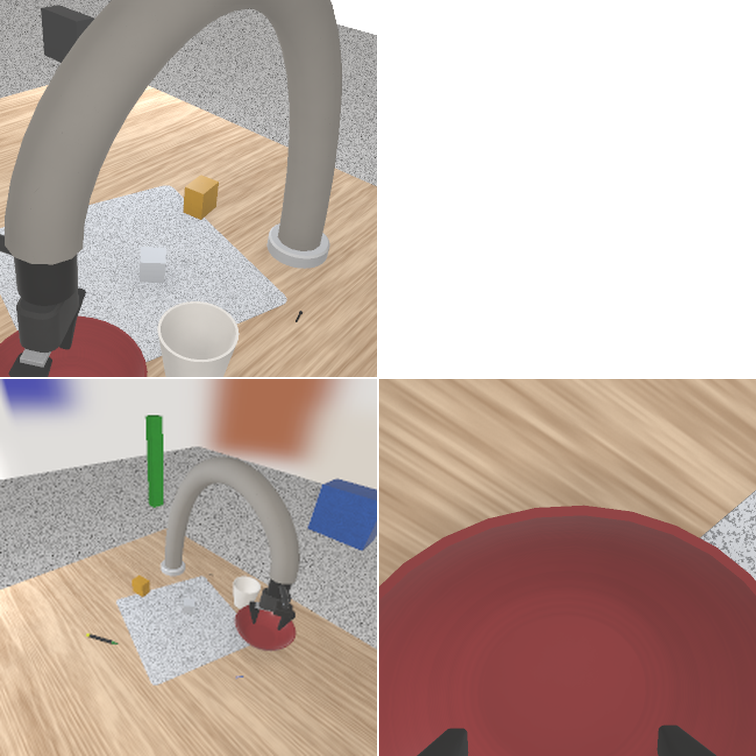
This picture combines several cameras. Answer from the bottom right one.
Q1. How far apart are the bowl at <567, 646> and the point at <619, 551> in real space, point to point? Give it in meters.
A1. I get 0.052 meters.

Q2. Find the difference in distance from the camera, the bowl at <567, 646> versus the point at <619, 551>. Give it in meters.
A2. 0.029 meters, approximately.

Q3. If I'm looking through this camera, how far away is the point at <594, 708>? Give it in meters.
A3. Estimated at 0.200 meters.

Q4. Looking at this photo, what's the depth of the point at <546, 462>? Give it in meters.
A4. 0.182 meters or so.

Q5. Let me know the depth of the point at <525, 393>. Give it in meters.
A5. The point at <525, 393> sits about 0.177 meters away.

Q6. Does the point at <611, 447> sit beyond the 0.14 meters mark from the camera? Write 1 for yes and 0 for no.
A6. 1

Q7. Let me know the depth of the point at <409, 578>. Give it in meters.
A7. I'd say 0.144 meters.

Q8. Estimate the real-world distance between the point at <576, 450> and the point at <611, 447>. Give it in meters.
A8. About 0.014 meters, straight-line.

